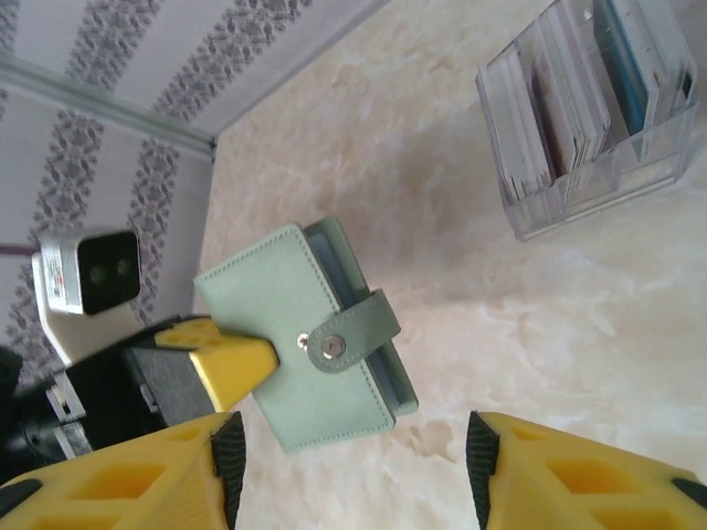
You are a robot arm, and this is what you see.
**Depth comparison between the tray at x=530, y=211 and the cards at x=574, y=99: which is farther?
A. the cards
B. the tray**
B

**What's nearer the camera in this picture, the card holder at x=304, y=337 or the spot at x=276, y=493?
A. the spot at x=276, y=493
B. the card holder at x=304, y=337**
B

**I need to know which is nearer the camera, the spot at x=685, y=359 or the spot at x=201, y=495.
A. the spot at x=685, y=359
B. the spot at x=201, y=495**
B

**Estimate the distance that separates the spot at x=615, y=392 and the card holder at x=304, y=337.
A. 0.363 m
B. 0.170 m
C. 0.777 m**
B

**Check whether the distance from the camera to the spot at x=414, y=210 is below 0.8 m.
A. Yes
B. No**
A

